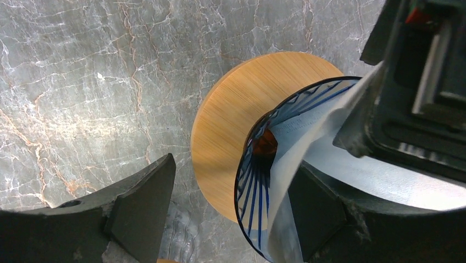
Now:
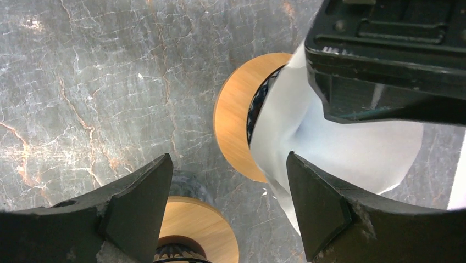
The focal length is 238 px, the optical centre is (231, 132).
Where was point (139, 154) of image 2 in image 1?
[105, 175]
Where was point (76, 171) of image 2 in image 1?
[22, 197]
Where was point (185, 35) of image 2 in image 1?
[161, 20]
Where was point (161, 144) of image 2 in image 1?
[132, 162]
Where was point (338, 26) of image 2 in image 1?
moved
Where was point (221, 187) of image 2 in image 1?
[208, 209]
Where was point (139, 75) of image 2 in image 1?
[98, 75]
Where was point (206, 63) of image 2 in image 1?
[190, 59]
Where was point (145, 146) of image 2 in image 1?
[112, 165]
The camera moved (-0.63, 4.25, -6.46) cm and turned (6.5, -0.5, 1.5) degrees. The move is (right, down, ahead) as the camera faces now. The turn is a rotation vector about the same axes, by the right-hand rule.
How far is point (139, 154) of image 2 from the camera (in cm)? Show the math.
Same point in image 1: (105, 175)
Lens distortion: small
Without the rotation = (105, 175) rotated by (-6.5, 0.5, -1.5) degrees = (106, 207)
Shift in y = 207 - 154 = 53 px
Pixels from centre = 207 - 132 = 75 px
Depth = (focal length * move down - pixels from centre * move ahead) / shift = (238 * 4.25 - 75 * (-6.46)) / 53 = (1011.5 - (-484.5)) / 53 = 1496 / 53 = 28.2 cm
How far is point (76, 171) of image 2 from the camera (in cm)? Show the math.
Same point in image 1: (22, 197)
Lens distortion: small
Without the rotation = (22, 197) rotated by (-6.5, 0.5, -1.5) degrees = (20, 232)
Shift in y = 232 - 171 = 61 px
Pixels from centre = 232 - 132 = 100 px
Depth = (focal length * move down - pixels from centre * move ahead) / shift = (238 * 4.25 - 100 * (-6.46)) / 61 = (1011.5 - (-646)) / 61 = 1657.5 / 61 = 27.2 cm
